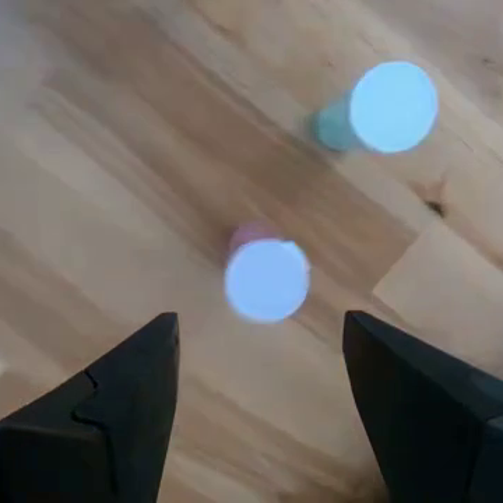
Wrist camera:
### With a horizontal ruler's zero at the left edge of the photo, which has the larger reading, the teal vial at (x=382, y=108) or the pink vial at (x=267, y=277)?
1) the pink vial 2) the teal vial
2

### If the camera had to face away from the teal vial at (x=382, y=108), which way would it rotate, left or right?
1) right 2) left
2

